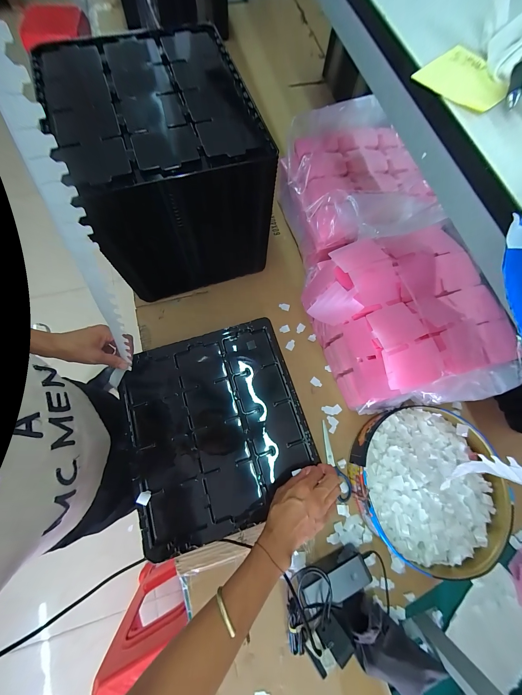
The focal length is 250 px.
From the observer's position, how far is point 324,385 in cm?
61.8

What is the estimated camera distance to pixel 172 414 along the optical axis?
686 millimetres

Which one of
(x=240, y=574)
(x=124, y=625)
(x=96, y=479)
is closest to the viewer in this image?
(x=240, y=574)

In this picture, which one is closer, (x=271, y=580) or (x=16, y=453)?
(x=16, y=453)

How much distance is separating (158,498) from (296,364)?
51.3 cm

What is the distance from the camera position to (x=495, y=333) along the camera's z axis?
478 mm

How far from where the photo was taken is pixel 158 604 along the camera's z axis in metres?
1.029

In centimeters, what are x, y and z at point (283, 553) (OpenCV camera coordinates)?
(3.2, 29.0, 35.3)

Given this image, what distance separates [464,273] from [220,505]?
2.522 feet

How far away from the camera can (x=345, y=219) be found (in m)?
0.542

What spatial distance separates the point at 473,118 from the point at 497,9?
0.428 feet

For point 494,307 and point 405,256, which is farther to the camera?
point 494,307

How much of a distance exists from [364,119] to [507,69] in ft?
1.719

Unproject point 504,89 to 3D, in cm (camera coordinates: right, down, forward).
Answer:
(22.7, -24.1, 23.4)

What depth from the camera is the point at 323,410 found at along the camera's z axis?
0.596m

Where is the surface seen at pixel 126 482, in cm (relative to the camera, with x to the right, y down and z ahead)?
(-29.6, 29.6, 54.9)

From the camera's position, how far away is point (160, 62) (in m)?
0.450

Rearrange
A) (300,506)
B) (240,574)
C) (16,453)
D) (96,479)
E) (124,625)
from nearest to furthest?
(16,453)
(240,574)
(300,506)
(96,479)
(124,625)

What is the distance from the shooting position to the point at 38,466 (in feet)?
0.811

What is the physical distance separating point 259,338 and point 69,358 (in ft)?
1.134

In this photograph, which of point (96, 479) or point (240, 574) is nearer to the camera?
point (240, 574)

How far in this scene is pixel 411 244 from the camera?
1.575 feet

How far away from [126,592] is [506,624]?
1.332 m
